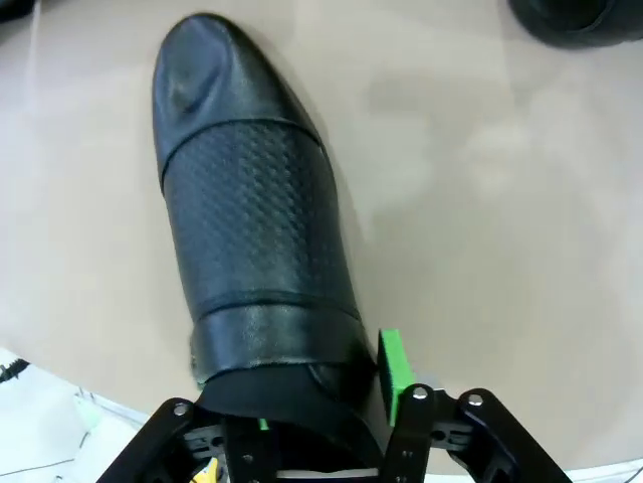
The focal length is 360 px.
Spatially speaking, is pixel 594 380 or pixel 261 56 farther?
pixel 594 380

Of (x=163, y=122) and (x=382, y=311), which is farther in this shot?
(x=382, y=311)

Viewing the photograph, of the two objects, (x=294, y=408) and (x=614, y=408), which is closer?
(x=294, y=408)

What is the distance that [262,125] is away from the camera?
0.460 feet

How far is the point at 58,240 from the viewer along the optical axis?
0.790 feet

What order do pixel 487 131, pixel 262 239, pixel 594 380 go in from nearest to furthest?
pixel 262 239 → pixel 487 131 → pixel 594 380

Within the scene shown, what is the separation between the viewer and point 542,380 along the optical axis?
18.9 cm

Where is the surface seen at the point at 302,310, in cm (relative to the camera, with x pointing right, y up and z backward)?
(-0.6, -2.1, -12.4)

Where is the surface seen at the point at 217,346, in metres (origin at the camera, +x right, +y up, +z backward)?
(-0.035, -0.033, -0.116)

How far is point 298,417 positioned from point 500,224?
0.442ft

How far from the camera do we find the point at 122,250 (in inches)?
8.88

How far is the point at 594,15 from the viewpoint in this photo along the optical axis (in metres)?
0.086

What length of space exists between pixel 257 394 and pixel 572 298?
17.5cm

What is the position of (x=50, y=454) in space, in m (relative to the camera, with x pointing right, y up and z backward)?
(-0.465, -0.352, -0.426)

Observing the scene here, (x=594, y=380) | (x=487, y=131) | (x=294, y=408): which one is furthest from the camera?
(x=594, y=380)

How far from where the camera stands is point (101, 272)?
237 mm

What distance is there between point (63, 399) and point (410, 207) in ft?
2.538

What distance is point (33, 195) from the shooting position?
235 millimetres

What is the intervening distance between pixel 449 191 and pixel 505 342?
9.4 cm

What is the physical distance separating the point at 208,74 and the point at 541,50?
0.158m

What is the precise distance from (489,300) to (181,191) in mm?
163

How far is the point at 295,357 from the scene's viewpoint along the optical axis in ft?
0.364

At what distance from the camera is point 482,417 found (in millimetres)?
86
